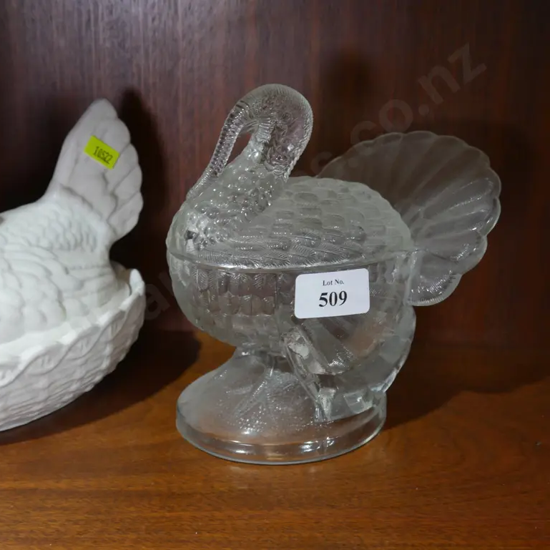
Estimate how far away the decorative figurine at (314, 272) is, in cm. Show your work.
Edge pixels: (412, 132), (239, 462)
Actual span ≈ 19.8 cm
Span in the image = √((412 - 239)² + (462 - 132)²) = 373 px
Focal length ≈ 970 px
Distance from the camera = focal length × actual span / span in the image = 970 × 19.8 / 373 = 51.5 cm
